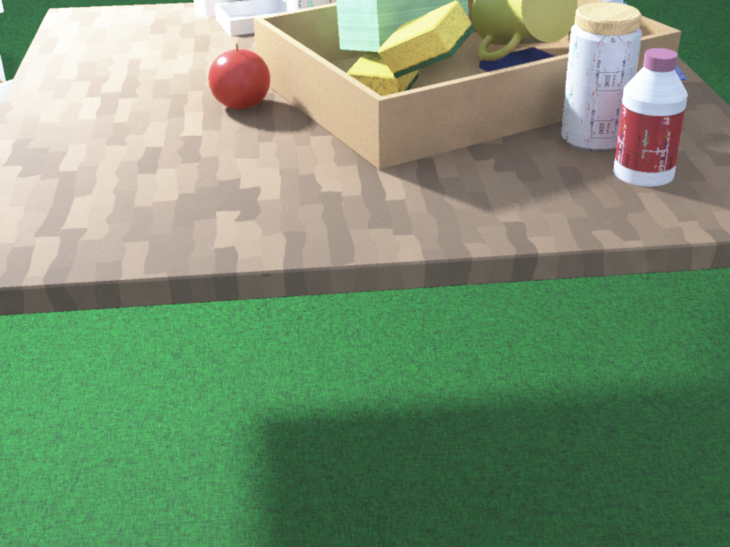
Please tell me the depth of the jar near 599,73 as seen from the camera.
Around 103.2 centimeters.

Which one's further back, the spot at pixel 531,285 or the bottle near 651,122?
The spot at pixel 531,285.

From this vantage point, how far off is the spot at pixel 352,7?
Around 119.8 centimeters.

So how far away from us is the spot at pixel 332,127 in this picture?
Around 112.1 centimeters.

